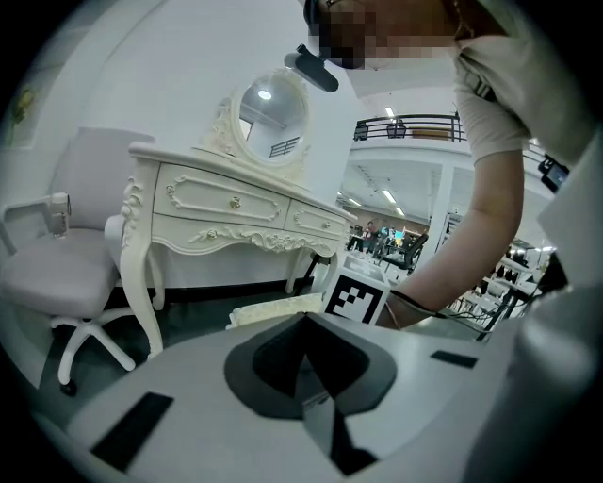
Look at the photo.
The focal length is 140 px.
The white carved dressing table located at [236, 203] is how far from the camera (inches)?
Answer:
13.9
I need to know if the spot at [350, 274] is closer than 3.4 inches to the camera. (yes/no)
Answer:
No
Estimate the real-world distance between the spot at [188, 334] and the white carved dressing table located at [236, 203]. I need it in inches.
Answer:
29.4
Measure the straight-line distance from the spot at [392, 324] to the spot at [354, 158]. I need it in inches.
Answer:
149.4
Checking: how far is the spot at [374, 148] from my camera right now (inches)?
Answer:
105.8
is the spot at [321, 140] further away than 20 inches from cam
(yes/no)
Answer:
Yes
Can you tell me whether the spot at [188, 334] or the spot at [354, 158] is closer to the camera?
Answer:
spot at [188, 334]
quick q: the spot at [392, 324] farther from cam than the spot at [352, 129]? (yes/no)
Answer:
No
